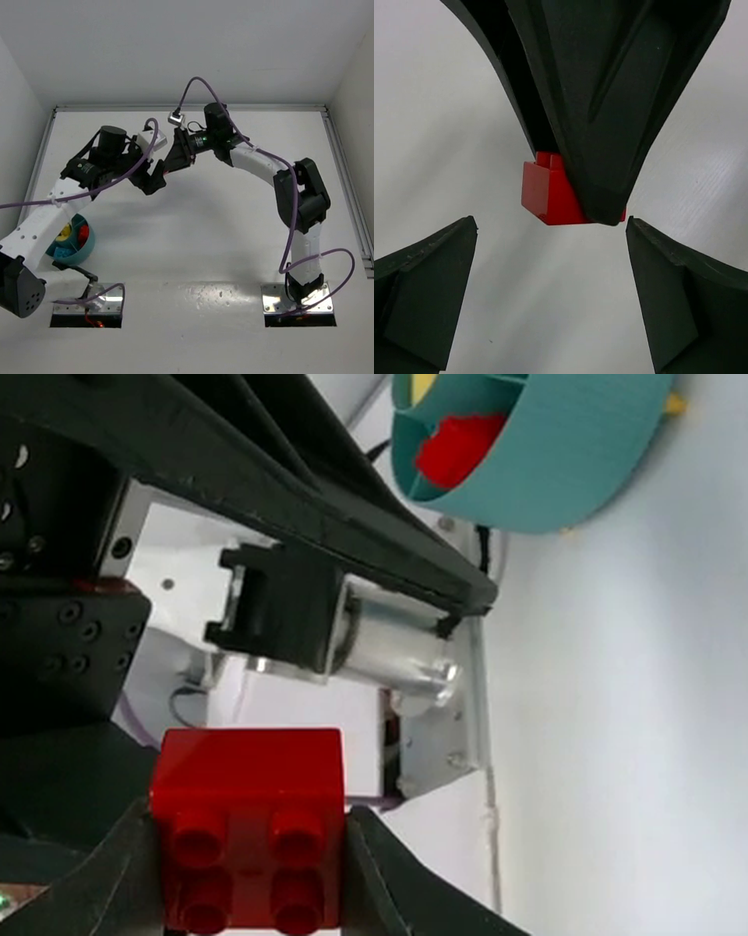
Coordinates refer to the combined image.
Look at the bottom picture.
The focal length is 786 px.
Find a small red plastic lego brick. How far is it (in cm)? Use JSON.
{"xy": [247, 791], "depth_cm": 12.5}
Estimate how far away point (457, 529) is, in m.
0.566
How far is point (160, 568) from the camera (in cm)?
47.4
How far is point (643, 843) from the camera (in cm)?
36.1
